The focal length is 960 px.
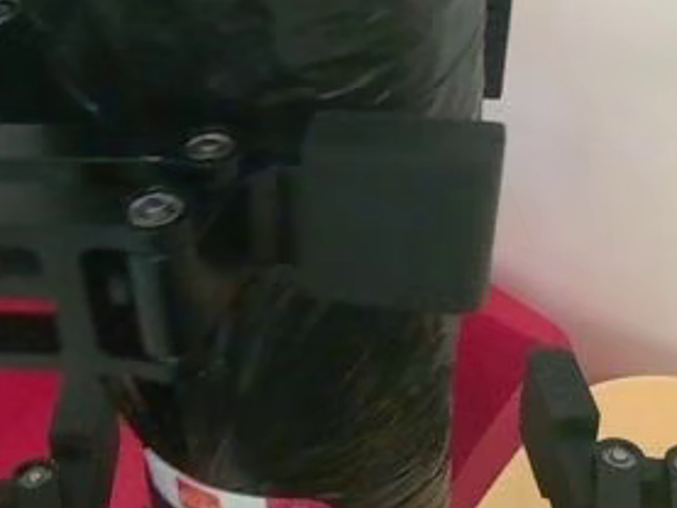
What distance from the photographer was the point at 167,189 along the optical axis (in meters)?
0.080

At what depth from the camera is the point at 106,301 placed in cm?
8.2

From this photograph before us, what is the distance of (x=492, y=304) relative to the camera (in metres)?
0.331

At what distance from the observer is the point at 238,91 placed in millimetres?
89

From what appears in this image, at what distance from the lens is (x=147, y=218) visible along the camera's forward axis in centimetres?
7.7

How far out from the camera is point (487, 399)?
34.2cm

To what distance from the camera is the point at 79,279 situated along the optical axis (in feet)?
0.259

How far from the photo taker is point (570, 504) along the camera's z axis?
15.2cm

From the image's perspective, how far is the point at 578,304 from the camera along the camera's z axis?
340mm
